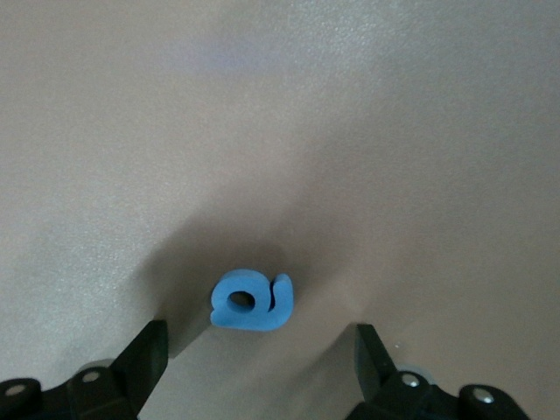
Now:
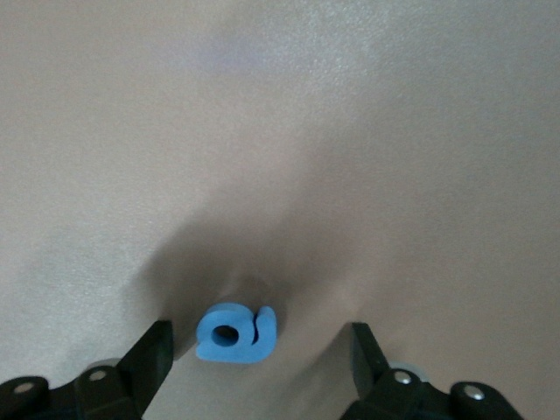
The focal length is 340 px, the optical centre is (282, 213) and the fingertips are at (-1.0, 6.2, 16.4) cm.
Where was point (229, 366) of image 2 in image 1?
[243, 334]
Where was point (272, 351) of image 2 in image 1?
[287, 321]
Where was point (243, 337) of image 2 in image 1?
[259, 304]
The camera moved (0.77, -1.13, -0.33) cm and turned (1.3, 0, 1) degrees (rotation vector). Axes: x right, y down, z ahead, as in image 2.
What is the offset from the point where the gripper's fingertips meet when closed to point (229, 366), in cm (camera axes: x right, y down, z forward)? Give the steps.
Match in image 1: (243, 334)
Lens distortion: small
With the camera's turn undone = (243, 334) rotated by (-1.3, 0, -1) degrees = (245, 343)
Shift in y = 343 - 366 = -23 px
Pixels from centre = 343 - 213 = 130 px
Depth = (focal length × move down - pixels from centre × move ahead) / shift = (340 × (-1.13) - 130 × (-0.33)) / (-23) = (-384.2 - (-42.9)) / (-23) = -341.3 / (-23) = 14.8 cm
Right of the camera = (x - centre x) × depth / focal length = (229 - 282) × 14.8 / 340 = -2.3 cm
Down from the camera = (y - centre y) × depth / focal length = (366 - 213) × 14.8 / 340 = 6.7 cm
From the fingertips = (right, down, depth) - fingertips = (-2.3, 6.7, 14.8) - (-1.0, 6.2, 16.4) = (-1.3, 0.5, -1.6) cm
If I closed now, would that point be between the fingertips? yes
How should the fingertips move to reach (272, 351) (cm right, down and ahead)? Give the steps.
Match in image 1: (287, 321)
Lens distortion: small
With the camera's turn undone = (287, 321) rotated by (-1.3, 0, -1) degrees = (289, 329)
Shift in y = 329 - 351 = -22 px
Pixels from centre = 329 - 213 = 116 px
Depth = (focal length × move down - pixels from centre × move ahead) / shift = (340 × (-1.13) - 116 × (-0.33)) / (-22) = (-384.2 - (-38.28)) / (-22) = -345.92 / (-22) = 15.7 cm
Right of the camera = (x - centre x) × depth / focal length = (272 - 282) × 15.7 / 340 = -0.5 cm
Down from the camera = (y - centre y) × depth / focal length = (351 - 213) × 15.7 / 340 = 6.4 cm
From the fingertips = (right, down, depth) - fingertips = (-0.5, 6.4, 15.7) - (-1.0, 6.2, 16.4) = (0.5, 0.2, -0.7) cm
If I closed now, would that point be between the fingertips? yes
